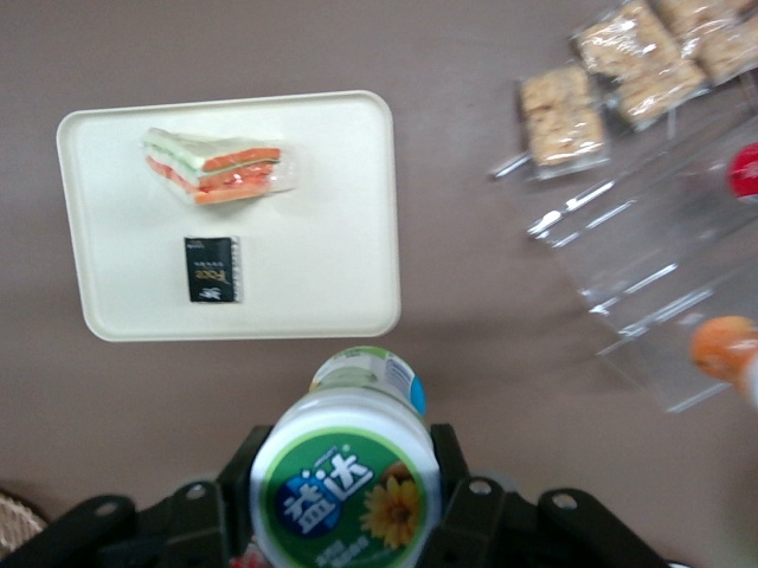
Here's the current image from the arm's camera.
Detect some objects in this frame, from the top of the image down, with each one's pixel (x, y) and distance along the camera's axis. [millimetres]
1. wrapped beige snack bar: [622, 46], 431 mm
2. wrapped beige snack bar: [725, 53], 403 mm
3. clear plastic bag: [646, 69], 423 mm
4. wrapped beige snack bar: [641, 102], 421 mm
5. clear plastic bag: [560, 109], 437 mm
6. clear plastic bag: [200, 169], 411 mm
7. clear plastic bag: [659, 247], 486 mm
8. white rectangular tray: [319, 258], 520 mm
9. small black packet: [211, 263], 504 mm

